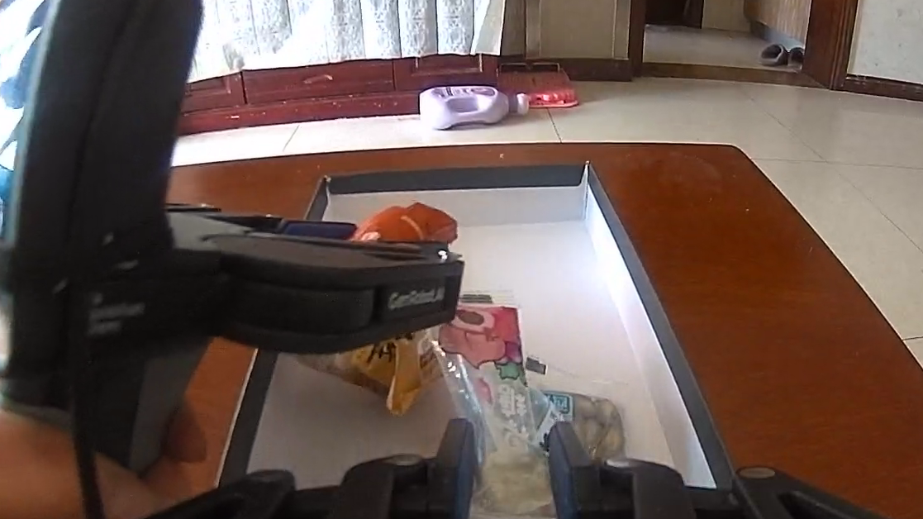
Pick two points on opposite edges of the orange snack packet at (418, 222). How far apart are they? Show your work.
Actual size ~ 4.0 cm
Edges: (364, 220), (457, 225)
Size in pixels = sqrt((457 - 364)**2 + (225 - 220)**2) = 93 px
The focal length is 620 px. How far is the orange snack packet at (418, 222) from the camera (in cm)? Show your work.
Distance from the camera = focal length * actual size / size in pixels = 620 * 4.0 / 93 = 26.7 cm
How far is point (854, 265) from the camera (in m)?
1.197
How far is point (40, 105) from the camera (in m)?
0.082
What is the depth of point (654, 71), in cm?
235.7
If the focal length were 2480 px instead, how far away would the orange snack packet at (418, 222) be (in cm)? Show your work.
Distance from the camera = focal length * actual size / size in pixels = 2480 * 4.0 / 93 = 106.7 cm
